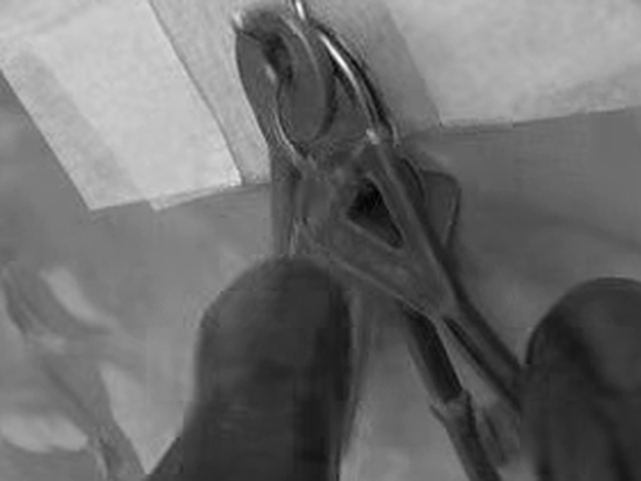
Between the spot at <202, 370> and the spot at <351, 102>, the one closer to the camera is the spot at <202, 370>.
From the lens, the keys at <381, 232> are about fifteen centimetres away.
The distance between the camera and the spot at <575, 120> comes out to fourteen centimetres.
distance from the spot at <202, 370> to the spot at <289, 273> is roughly two centimetres
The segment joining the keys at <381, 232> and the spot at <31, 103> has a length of seven centimetres.
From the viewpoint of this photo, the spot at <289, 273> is eleven centimetres away.
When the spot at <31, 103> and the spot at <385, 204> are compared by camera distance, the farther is the spot at <31, 103>.
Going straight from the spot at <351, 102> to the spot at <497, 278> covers four centimetres.
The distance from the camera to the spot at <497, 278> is sixteen centimetres.
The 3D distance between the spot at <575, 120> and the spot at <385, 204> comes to three centimetres.
